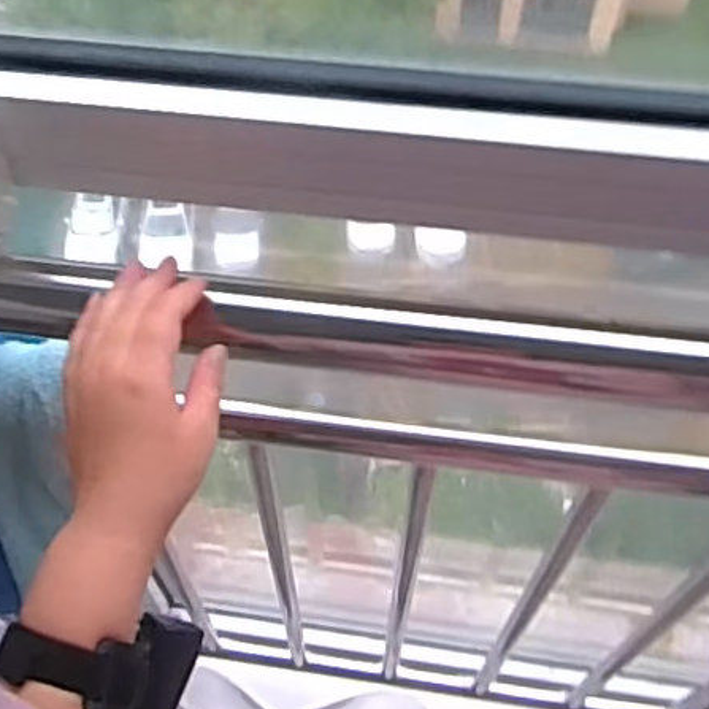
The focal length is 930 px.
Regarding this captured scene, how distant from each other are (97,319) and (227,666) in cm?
102.7

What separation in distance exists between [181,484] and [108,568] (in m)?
0.055

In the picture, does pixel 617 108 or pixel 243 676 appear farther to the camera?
pixel 243 676

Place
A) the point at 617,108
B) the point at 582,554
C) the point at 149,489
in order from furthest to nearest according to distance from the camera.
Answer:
1. the point at 582,554
2. the point at 617,108
3. the point at 149,489

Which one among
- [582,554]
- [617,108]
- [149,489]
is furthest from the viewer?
[582,554]

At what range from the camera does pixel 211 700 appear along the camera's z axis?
1398 mm

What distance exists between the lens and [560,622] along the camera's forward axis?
1.413 m

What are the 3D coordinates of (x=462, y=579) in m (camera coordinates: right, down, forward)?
(0.169, 0.357, 1.482)

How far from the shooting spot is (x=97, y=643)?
43.5cm

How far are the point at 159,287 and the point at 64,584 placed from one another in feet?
0.553

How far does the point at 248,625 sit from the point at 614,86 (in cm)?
101.0

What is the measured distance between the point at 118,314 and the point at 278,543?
0.441 metres

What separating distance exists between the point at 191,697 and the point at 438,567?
17.18 inches

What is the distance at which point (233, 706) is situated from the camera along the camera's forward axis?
1.397 m

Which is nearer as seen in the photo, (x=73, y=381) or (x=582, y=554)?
(x=73, y=381)

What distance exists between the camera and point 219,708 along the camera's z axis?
1.395 meters

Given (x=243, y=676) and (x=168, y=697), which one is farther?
(x=243, y=676)

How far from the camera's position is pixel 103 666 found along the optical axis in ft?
1.439

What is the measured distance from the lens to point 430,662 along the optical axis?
1.278m

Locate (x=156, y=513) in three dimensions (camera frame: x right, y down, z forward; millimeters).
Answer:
(-100, 80, 461)

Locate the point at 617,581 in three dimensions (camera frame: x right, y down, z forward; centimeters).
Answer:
(37.3, 32.3, 134.8)

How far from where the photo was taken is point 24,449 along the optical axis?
672mm

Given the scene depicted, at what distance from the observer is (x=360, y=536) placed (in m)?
1.604
